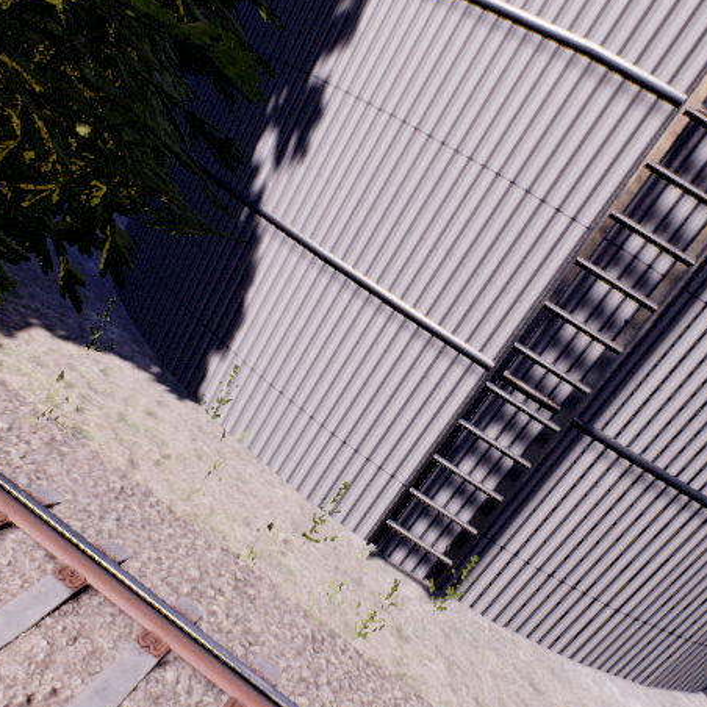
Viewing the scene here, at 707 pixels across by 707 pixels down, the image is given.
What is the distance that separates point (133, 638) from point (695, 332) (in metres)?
6.02

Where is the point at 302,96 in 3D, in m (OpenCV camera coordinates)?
(-0.65, -3.24, 6.79)

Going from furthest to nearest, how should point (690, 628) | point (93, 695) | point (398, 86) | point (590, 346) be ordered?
point (690, 628)
point (398, 86)
point (590, 346)
point (93, 695)

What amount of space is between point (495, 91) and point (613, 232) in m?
1.96

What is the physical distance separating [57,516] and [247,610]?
1737 millimetres

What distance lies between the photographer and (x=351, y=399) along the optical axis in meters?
6.30

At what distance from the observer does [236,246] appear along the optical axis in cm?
717

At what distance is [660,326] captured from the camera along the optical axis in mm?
5421

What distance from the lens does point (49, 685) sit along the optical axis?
2831mm

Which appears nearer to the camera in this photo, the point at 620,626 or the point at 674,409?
the point at 674,409

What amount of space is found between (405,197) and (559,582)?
515 cm

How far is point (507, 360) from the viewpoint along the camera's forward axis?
545 centimetres

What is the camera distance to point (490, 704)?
488cm

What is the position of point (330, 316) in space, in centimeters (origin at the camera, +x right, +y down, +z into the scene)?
(-29, -43, 640)

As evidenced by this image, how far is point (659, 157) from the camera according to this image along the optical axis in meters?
4.95

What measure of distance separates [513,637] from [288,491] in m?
3.54

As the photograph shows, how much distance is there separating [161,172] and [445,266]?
4965 mm

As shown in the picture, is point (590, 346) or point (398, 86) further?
point (398, 86)

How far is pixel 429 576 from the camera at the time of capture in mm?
5956

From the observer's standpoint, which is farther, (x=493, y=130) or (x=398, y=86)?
(x=398, y=86)

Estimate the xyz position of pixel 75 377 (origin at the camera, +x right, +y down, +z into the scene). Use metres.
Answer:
(-3.44, 0.33, 6.22)

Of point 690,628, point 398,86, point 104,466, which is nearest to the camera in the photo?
point 104,466

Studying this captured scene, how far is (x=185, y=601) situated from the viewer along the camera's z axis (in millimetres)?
3846
